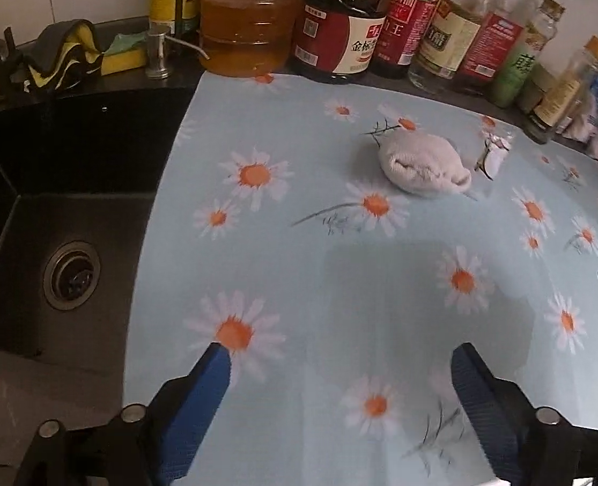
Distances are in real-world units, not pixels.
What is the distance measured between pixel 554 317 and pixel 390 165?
0.217 m

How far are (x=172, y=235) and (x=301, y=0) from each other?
288mm

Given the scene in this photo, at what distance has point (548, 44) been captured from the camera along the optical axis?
0.344 meters

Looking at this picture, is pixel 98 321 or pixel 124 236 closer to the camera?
pixel 98 321

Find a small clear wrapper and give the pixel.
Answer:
[494,154]

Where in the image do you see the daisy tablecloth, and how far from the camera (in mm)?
[341,278], 239 mm

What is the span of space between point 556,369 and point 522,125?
0.370 m

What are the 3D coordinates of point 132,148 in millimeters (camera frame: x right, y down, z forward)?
(-231, -130, 400)

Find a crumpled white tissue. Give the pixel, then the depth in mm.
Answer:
(422, 166), 246 mm

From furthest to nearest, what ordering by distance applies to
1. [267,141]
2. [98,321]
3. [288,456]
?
[98,321]
[267,141]
[288,456]

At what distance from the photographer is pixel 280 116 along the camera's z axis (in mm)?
324

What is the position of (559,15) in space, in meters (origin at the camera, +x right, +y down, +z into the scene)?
(0.338, -0.327, 0.265)

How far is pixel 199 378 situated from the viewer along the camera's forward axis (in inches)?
3.60

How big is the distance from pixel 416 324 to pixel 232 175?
19.2 centimetres

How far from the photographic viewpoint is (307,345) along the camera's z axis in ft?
0.692

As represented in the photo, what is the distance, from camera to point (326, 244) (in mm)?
252

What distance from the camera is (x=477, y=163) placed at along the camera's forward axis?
27.3 cm

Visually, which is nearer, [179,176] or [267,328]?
[267,328]

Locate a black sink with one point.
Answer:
(46, 224)

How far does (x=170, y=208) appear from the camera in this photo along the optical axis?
251 millimetres

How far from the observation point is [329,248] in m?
0.251
